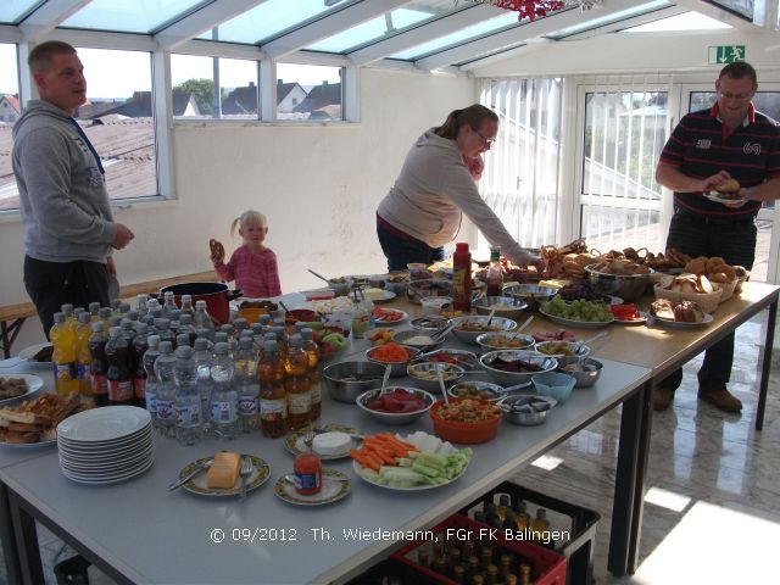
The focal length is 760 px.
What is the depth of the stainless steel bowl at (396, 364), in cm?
222.5
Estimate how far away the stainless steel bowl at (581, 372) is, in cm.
216.6
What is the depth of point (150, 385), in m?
1.804
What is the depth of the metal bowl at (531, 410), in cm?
192.3
